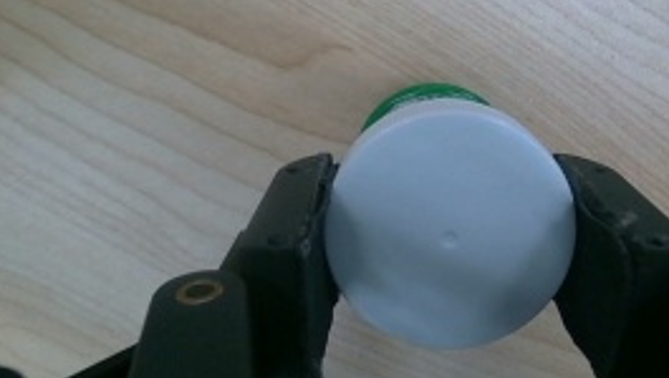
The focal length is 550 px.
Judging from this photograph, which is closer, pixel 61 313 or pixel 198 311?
pixel 198 311

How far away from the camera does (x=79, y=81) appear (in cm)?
15.7

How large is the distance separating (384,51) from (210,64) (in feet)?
0.15

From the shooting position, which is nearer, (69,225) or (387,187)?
(387,187)

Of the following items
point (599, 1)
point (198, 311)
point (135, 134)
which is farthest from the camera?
point (135, 134)

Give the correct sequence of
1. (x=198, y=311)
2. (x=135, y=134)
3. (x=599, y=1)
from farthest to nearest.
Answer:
(x=135, y=134), (x=599, y=1), (x=198, y=311)

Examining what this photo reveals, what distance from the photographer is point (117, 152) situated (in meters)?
0.16

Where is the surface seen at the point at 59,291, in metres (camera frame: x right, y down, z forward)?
(-0.082, 0.031, 0.177)

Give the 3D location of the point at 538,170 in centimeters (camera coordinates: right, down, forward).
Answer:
(3.1, -0.3, 8.1)

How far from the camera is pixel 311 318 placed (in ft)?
0.26

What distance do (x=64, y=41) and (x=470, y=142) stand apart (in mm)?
123

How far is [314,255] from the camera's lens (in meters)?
0.08

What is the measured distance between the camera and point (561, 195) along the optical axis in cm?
8.2

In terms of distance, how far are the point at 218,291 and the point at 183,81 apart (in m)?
0.09

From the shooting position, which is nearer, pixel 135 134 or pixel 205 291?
pixel 205 291

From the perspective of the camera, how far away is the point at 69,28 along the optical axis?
0.504 feet

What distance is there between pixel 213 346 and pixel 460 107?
48 millimetres

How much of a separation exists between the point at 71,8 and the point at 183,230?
6.7 centimetres

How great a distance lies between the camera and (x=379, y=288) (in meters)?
0.09

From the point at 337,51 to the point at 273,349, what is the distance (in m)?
0.09

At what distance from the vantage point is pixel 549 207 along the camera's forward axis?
0.269ft

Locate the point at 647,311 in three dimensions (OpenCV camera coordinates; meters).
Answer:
(0.041, 0.016, 0.069)

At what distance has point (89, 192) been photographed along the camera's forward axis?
16.6cm
